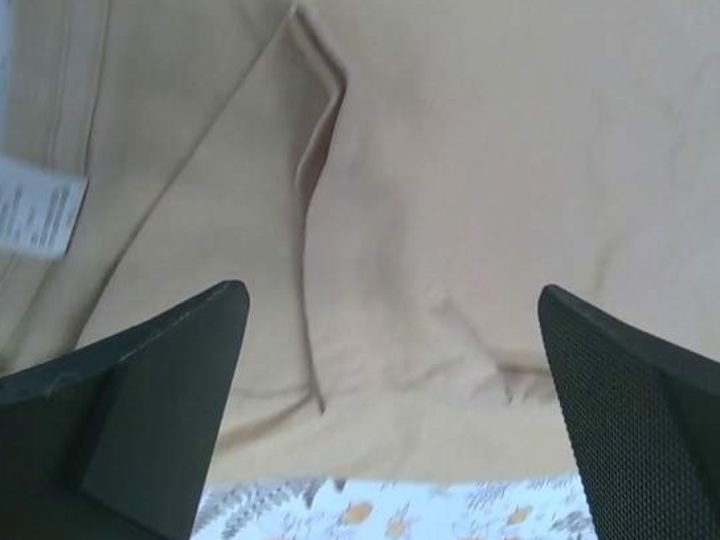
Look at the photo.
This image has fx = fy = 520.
In gripper-forward terms, how far away is the white label at (28,203) from the tips? (in cm) Answer: 3.5 centimetres.
If the gripper moves 20 centimetres in the direction it points, is it still short of the tan cloth at (584,103), or not? Answer: No.
Is the pointing axis of your fingers within 5 centimetres of the tan cloth at (584,103)? Answer: No.
